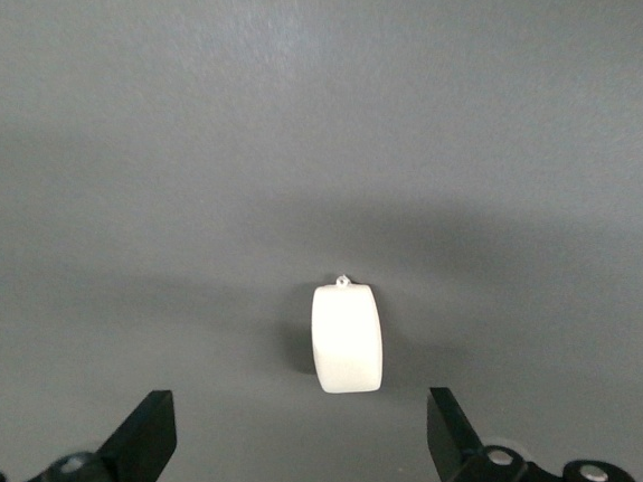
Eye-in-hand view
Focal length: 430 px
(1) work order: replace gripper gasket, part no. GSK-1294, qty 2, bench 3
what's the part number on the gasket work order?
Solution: the part number is GSK-1294.
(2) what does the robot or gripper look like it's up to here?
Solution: it seems to be lining up its open gripper with the small white object, maybe to pick it up.
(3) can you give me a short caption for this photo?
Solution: a small white object with a little loop on top sits between two black gripper fingers on a grey background.
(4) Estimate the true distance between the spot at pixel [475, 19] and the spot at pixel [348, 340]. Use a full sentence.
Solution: The distance from the spot at pixel [475, 19] to the spot at pixel [348, 340] is 17.8 cm.
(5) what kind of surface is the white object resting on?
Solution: it's resting on a plain, smooth grey surface.
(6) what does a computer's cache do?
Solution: it keeps frequently used data close at hand so the computer can get to it faster.
